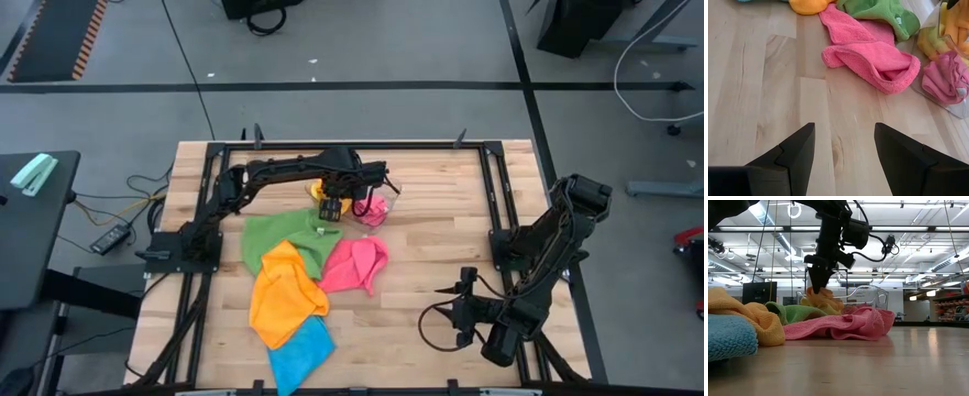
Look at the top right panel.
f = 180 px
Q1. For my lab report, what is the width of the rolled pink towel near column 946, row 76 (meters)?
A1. 0.082

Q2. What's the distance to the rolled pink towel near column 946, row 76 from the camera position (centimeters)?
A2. 32.9

